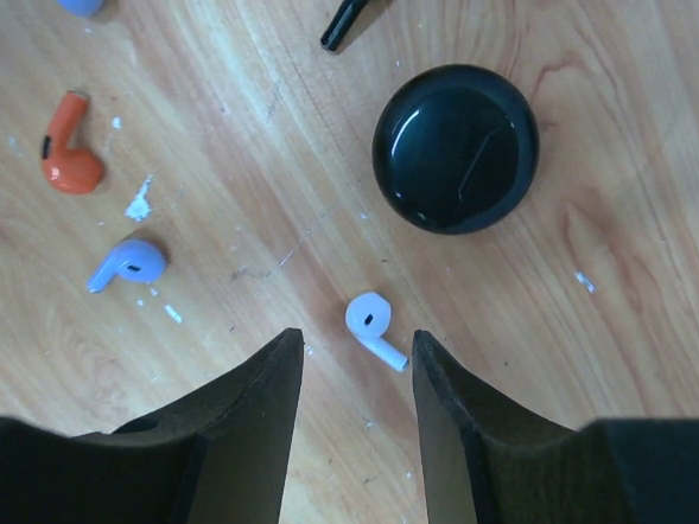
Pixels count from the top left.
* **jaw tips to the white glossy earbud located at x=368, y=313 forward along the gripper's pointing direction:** 0.017 m
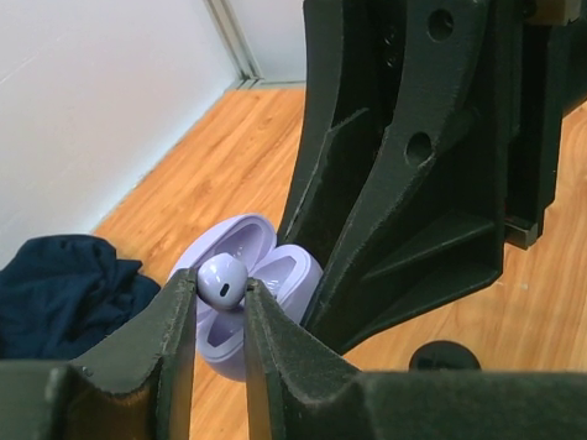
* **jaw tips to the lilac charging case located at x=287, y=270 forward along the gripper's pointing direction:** 0.011 m
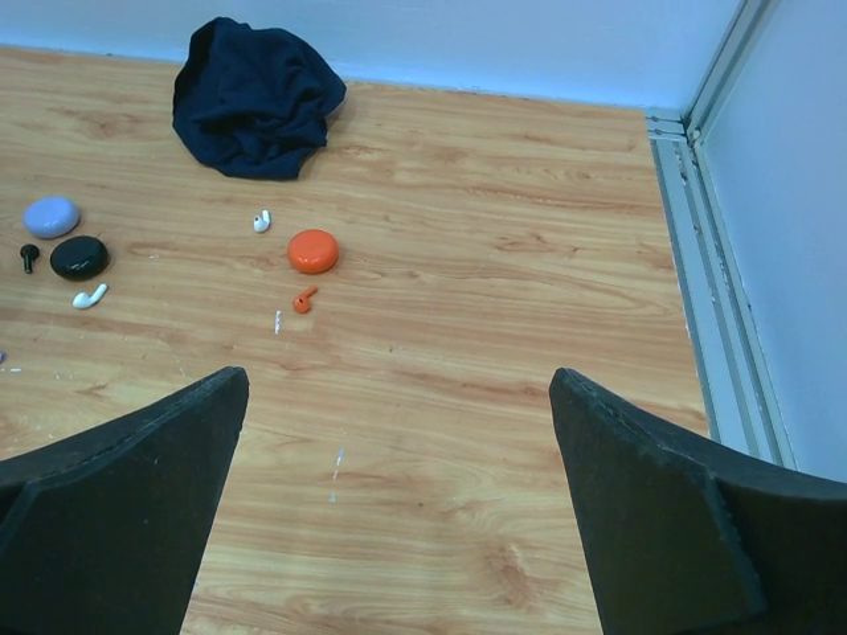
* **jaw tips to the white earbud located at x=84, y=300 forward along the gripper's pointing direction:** 0.231 m
